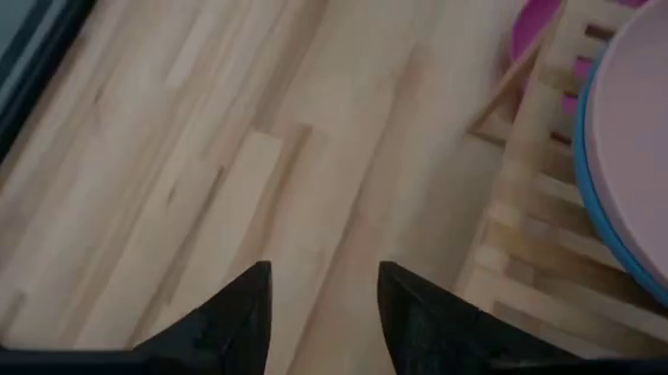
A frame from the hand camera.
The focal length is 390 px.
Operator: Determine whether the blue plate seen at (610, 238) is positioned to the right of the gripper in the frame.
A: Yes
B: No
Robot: A: Yes
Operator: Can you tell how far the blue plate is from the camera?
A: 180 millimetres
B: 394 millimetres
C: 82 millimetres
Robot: A: 180 millimetres
